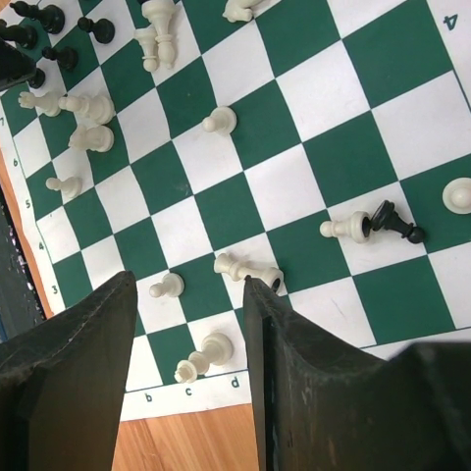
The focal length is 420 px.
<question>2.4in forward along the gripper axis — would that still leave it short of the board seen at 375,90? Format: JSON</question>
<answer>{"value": true}</answer>
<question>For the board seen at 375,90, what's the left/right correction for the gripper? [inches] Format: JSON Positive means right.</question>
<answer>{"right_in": 3}</answer>
